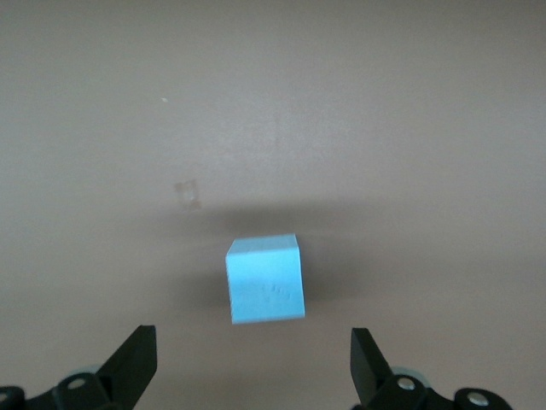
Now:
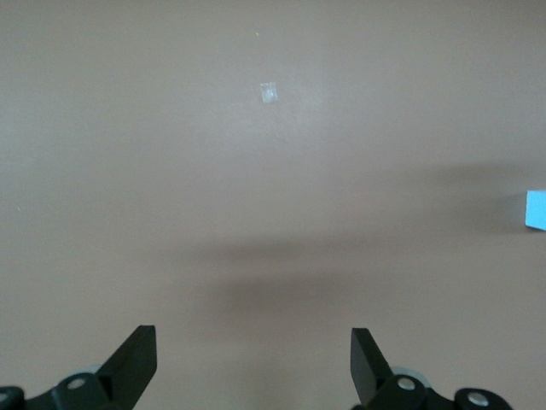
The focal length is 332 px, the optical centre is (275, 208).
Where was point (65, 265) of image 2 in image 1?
out of view
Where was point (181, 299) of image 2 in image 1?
out of view
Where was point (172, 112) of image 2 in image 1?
[29, 231]
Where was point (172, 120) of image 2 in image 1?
[29, 244]
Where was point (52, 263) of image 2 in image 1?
out of view
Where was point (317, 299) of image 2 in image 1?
out of view
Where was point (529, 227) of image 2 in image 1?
out of view
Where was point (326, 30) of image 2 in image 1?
[282, 100]
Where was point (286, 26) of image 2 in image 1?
[215, 92]
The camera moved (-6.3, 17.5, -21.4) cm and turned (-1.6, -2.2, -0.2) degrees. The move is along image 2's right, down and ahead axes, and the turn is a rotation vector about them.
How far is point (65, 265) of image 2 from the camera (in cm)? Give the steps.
Same point in image 1: out of view, so can't triangulate
Depth by eye ≈ 59.4 cm
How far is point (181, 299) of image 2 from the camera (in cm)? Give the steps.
Same point in image 1: out of view, so can't triangulate
Depth by eye ≈ 60.0 cm
